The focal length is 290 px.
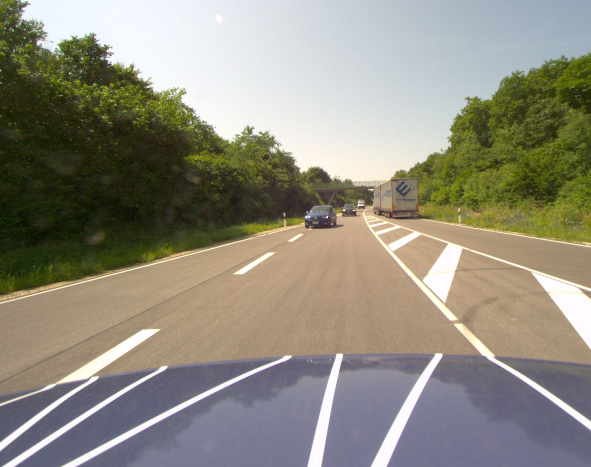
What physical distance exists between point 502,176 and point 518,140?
5398mm

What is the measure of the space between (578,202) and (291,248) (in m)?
17.8

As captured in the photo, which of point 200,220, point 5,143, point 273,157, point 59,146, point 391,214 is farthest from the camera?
point 273,157

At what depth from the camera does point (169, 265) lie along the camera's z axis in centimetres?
1011

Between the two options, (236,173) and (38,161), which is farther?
(236,173)

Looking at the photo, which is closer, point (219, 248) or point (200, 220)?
point (219, 248)

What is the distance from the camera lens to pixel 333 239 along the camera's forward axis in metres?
14.0

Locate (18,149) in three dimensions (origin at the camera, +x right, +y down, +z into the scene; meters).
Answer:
(-9.27, -2.94, 11.39)

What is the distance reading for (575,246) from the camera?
9.21 m

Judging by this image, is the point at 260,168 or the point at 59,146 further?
the point at 260,168

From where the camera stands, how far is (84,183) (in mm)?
13137

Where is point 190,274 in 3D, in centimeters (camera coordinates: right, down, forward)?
(-264, 103, 835)

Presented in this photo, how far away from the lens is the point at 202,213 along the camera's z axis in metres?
21.0

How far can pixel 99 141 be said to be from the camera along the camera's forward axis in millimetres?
13616

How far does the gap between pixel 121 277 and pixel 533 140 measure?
33.1m

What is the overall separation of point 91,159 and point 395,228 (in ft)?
54.7

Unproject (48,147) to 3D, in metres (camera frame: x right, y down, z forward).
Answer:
(-8.87, -3.21, 12.07)

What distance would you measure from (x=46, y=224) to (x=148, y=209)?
462 cm

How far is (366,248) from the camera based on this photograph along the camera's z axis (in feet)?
35.4

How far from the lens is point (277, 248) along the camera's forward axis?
1212 centimetres

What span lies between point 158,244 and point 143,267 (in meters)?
4.71

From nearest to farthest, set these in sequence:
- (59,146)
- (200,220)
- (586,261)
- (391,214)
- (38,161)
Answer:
1. (586,261)
2. (38,161)
3. (59,146)
4. (200,220)
5. (391,214)

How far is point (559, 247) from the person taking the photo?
8856 mm
